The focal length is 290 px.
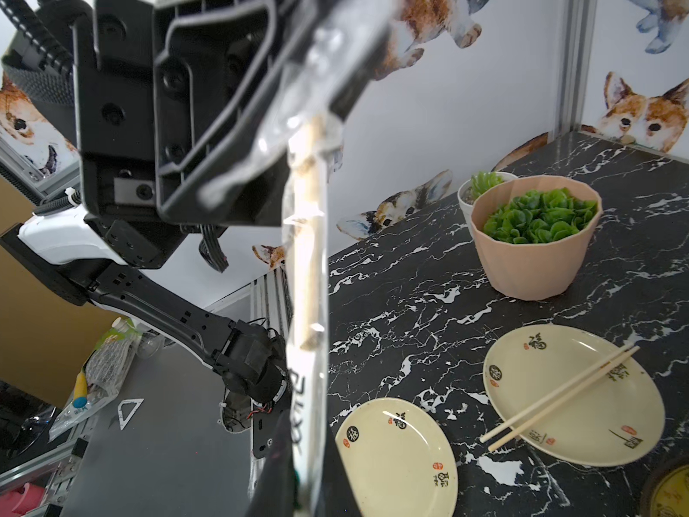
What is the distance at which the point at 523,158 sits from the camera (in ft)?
2.226

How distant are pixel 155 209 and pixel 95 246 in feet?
0.818

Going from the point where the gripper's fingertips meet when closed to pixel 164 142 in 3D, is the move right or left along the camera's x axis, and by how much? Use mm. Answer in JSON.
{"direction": "left", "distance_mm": 47}

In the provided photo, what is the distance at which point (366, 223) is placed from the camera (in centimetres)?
73.8

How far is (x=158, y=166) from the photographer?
0.293 ft

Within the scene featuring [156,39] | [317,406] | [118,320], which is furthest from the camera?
[118,320]

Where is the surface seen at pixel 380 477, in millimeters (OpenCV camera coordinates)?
(42, 251, 362)

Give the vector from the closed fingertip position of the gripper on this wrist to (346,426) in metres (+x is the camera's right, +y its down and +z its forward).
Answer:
(0.012, 0.165, 0.309)

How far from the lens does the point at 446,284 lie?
526 millimetres

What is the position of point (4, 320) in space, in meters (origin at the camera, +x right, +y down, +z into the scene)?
(-0.999, 0.170, 0.720)

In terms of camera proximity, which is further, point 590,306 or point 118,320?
point 118,320

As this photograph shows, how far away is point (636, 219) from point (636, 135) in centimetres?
23.3

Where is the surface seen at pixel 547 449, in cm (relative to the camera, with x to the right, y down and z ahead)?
(20.4, 18.2, 32.4)

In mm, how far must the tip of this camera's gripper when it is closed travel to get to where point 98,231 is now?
239

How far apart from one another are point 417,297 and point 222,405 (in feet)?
1.304

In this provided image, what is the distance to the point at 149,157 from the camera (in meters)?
0.096

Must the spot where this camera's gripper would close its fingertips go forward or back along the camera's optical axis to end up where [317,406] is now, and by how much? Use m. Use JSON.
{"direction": "back", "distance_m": 0.030}

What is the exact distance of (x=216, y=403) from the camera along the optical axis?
0.519 m

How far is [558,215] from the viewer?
1.256 ft

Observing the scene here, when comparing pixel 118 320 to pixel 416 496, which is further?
pixel 118 320

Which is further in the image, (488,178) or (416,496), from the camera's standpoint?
(488,178)

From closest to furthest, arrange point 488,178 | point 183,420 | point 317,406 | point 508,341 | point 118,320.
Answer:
point 317,406 → point 508,341 → point 488,178 → point 183,420 → point 118,320

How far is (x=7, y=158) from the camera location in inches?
16.66

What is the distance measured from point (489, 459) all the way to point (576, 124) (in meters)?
0.686

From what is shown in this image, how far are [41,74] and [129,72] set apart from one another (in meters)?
0.087

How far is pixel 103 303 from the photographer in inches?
13.71

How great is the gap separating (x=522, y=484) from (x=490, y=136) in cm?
61.3
